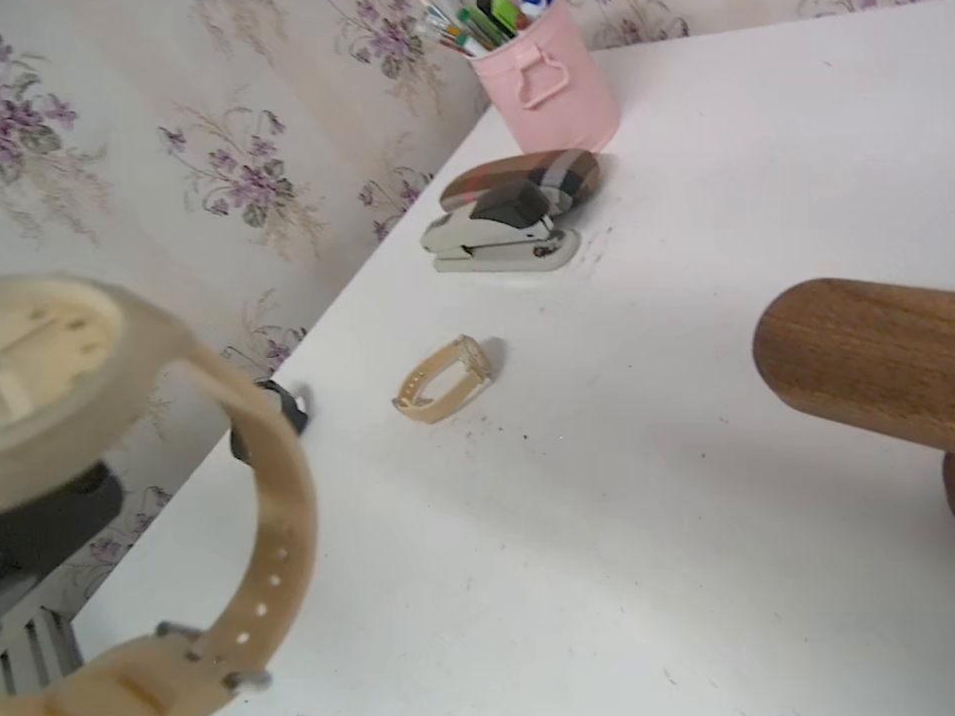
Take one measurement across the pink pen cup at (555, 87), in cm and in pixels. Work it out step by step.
True size ~ 8.5 cm
Edge pixels: (503, 117), (596, 64)
Apparent size = sqrt((596 - 503)**2 + (117 - 64)**2) = 107 px
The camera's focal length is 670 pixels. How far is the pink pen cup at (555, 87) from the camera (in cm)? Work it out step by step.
Depth = focal length * true size / apparent size = 670 * 8.5 / 107 = 53.2 cm
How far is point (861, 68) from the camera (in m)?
0.470
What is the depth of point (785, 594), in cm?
29.1
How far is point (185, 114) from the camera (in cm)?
62.2
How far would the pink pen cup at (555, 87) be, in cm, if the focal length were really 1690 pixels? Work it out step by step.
Depth = focal length * true size / apparent size = 1690 * 8.5 / 107 = 134.3 cm
